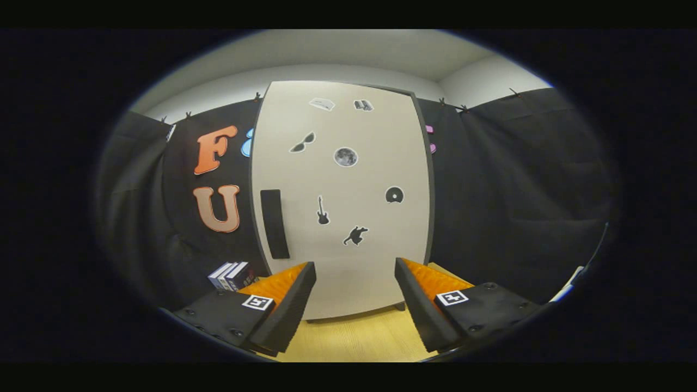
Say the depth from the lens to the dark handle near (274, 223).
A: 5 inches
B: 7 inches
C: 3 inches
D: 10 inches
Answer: D
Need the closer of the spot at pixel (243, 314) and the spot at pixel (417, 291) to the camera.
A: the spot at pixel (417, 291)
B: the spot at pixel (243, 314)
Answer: B
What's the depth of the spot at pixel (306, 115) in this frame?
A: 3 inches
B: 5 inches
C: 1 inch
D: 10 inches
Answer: D
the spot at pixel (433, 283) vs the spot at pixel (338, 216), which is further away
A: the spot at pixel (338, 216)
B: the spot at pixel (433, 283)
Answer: A
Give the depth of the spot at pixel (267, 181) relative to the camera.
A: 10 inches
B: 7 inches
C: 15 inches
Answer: A
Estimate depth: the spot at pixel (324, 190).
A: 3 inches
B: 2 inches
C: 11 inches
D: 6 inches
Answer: C
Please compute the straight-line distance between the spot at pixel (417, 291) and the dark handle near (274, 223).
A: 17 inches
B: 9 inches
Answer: B
